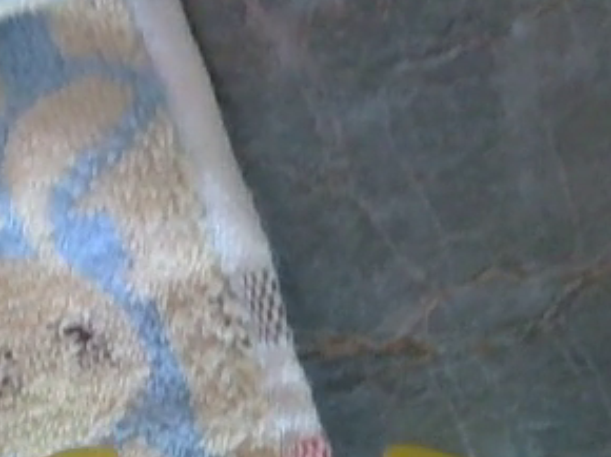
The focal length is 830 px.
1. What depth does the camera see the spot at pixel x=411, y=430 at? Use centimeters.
The z-distance from the camera to the spot at pixel x=411, y=430 is 11.4 centimeters.
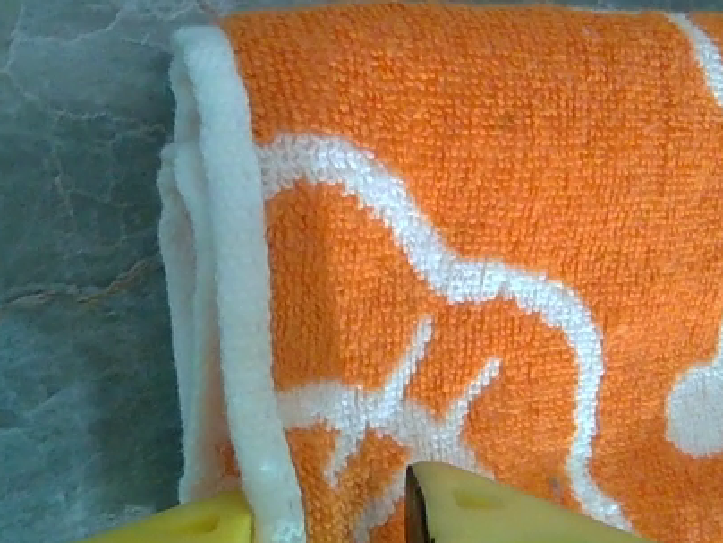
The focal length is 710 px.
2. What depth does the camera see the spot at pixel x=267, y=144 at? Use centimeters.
The z-distance from the camera to the spot at pixel x=267, y=144 is 8.6 centimeters.
